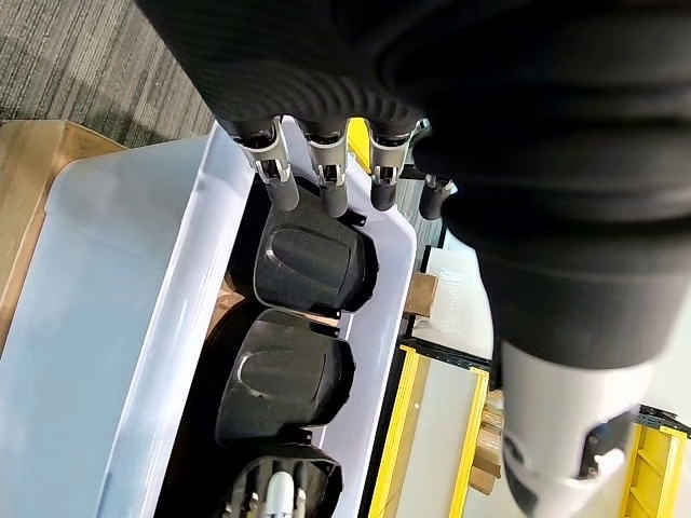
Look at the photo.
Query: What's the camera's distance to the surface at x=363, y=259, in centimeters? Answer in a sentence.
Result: The surface at x=363, y=259 sits 45.9 cm from the camera.
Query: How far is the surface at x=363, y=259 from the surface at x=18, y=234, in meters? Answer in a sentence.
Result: Taking depth into account, the surface at x=363, y=259 and the surface at x=18, y=234 are 0.354 m apart.
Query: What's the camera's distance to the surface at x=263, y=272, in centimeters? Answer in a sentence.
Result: From the lens, the surface at x=263, y=272 is about 30.4 cm away.
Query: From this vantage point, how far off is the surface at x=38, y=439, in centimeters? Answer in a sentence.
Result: The distance from the camera to the surface at x=38, y=439 is 24.7 cm.
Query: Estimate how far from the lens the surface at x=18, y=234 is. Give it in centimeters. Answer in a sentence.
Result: The surface at x=18, y=234 appears at a camera distance of 30.8 cm.
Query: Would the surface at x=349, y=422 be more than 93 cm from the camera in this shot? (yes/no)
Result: No
